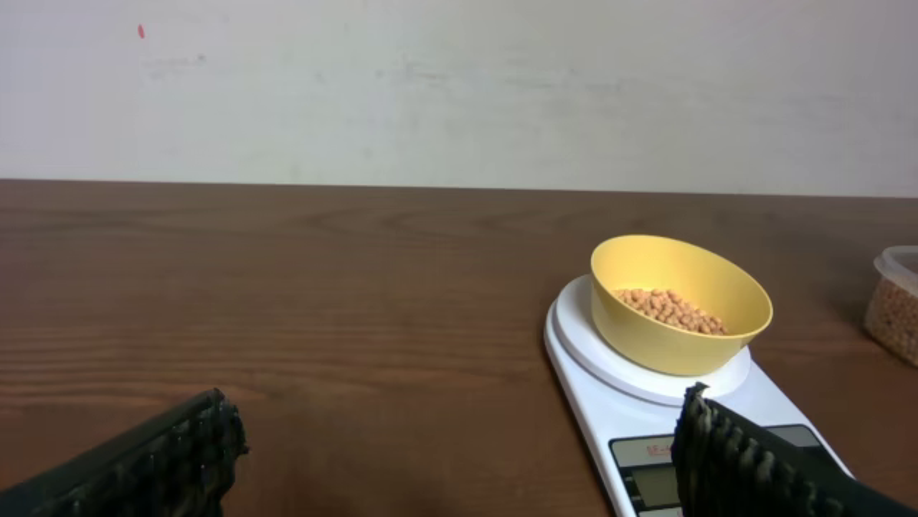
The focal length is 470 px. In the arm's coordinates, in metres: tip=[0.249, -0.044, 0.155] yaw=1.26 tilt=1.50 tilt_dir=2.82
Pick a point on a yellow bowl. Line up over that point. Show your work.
Yellow bowl: pixel (639, 260)
Spot straight below the gripper: below the picture
Error right in the picture ≈ 0.147 m
Error up in the picture ≈ 0.249 m
Picture right, in the arm's axes = (cos(yaw), sin(yaw)) = (cos(1.26), sin(1.26)) = (0.306, 0.952)
Picture up, in the arm's axes = (-sin(yaw), cos(yaw)) = (-0.952, 0.306)
Move = error right × picture right + error up × picture up = 0.147 × (0.306, 0.952) + 0.249 × (-0.952, 0.306) = (-0.192, 0.216) m
Target = tip + move = (0.249, -0.044) + (-0.192, 0.216) = (0.057, 0.172) m
Distance to move = √((-0.192)² + 0.216²) = 0.289 m
Already lined up (within 0.02 m)? 0.289 ≥ 0.02, so no
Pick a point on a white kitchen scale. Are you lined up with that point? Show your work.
White kitchen scale: pixel (626, 397)
Spot straight below the gripper: below the picture
Error right in the picture ≈ 0.118 m
Error up in the picture ≈ 0.148 m
Picture right, in the arm's axes = (cos(yaw), sin(yaw)) = (cos(1.26), sin(1.26)) = (0.306, 0.952)
Picture up, in the arm's axes = (-sin(yaw), cos(yaw)) = (-0.952, 0.306)
Move = error right × picture right + error up × picture up = 0.118 × (0.306, 0.952) + 0.148 × (-0.952, 0.306) = (-0.105, 0.158) m
Target = tip + move = (0.249, -0.044) + (-0.105, 0.158) = (0.144, 0.114) m
Distance to move = √((-0.105)² + 0.158²) = 0.190 m
Lined up (within 0.02 m)? 0.190 ≥ 0.02, so no
